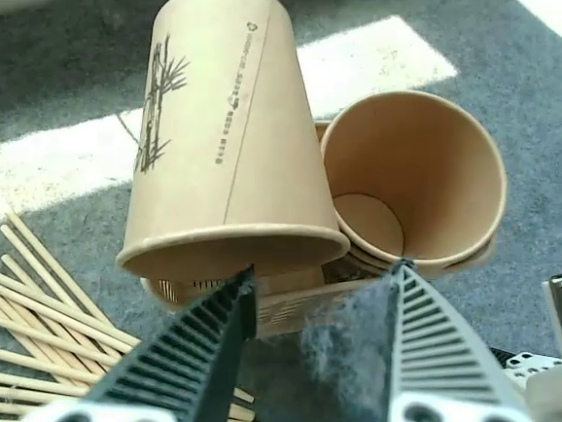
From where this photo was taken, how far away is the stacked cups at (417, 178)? 22.8 cm
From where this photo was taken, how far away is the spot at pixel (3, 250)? 31.2 cm
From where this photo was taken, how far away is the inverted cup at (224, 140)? 13.0 cm
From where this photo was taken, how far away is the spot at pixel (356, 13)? 45.3 cm
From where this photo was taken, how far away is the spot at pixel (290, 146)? 13.7 cm
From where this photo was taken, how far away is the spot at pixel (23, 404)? 27.5 cm
